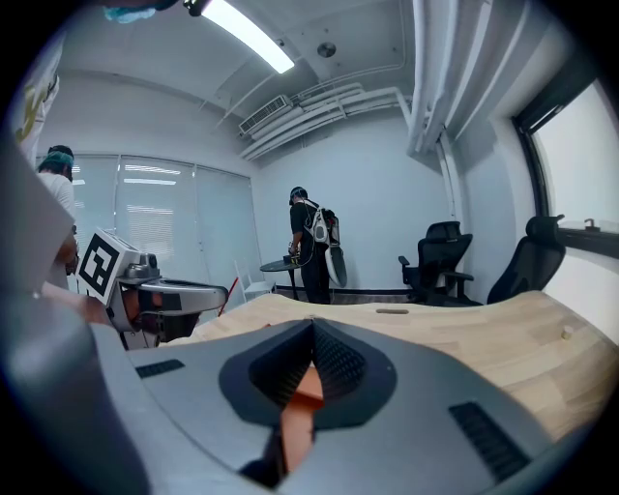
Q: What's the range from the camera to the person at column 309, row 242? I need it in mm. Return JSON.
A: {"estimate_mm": 1437}
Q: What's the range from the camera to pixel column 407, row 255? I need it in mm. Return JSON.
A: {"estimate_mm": 1796}
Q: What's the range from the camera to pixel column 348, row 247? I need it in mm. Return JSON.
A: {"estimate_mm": 2172}
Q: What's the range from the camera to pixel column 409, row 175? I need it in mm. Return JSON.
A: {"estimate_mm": 1656}
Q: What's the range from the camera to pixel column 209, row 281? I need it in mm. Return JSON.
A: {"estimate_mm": 1899}
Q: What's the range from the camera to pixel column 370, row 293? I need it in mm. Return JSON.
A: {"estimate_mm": 2082}
